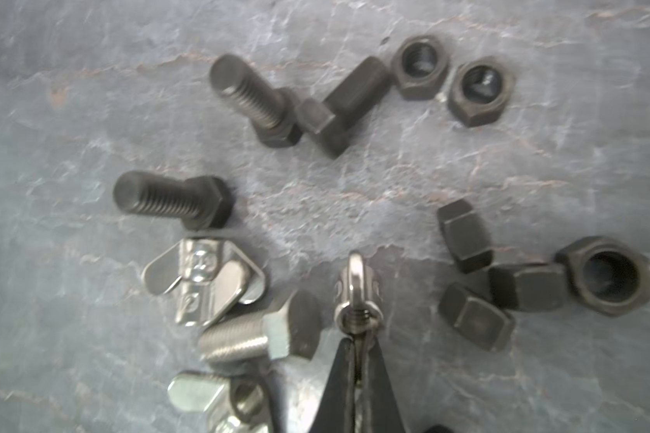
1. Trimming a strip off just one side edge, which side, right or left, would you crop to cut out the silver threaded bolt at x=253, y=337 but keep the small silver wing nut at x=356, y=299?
left
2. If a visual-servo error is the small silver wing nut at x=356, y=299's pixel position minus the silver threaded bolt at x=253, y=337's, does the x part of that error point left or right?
right
